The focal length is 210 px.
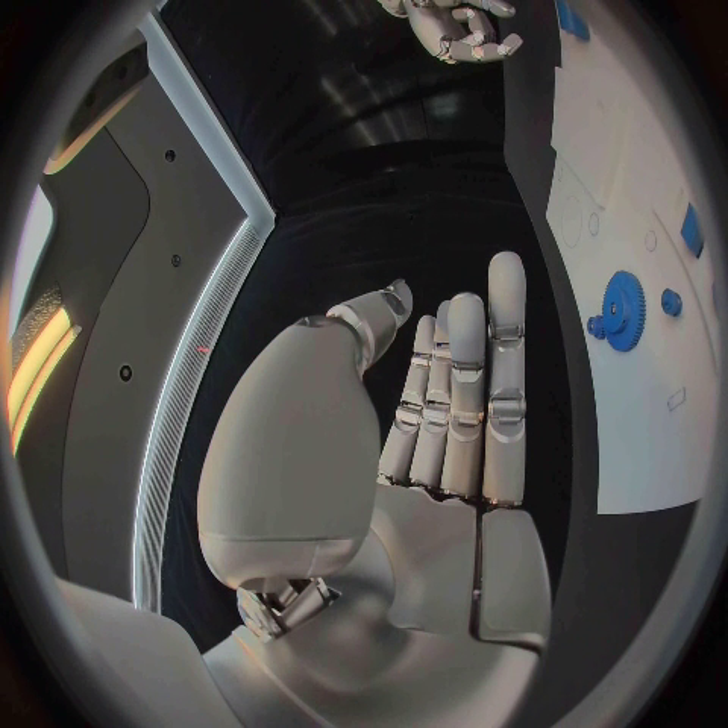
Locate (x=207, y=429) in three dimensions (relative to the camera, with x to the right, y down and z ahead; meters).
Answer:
(-0.996, 0.322, 1.042)

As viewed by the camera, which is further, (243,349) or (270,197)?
(270,197)

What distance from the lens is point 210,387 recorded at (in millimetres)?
1155

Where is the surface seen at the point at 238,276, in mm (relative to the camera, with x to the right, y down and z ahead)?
(-1014, -569, 1406)

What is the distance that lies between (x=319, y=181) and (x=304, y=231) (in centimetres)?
43.7

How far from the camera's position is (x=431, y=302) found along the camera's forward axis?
2.416ft

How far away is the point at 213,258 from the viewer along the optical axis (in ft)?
4.301

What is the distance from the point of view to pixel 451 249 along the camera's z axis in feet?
2.545

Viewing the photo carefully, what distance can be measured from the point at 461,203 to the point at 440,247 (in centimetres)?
27.6

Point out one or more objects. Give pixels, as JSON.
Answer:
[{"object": "gear", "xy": [618, 311]}]

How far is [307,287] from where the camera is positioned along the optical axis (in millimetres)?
1048

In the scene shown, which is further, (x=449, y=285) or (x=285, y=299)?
(x=285, y=299)

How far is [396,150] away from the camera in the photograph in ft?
3.381

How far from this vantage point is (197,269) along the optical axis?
1.224 meters

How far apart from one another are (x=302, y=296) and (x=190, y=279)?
104.2 cm

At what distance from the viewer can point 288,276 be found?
1155 millimetres

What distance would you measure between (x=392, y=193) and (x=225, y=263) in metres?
1.310
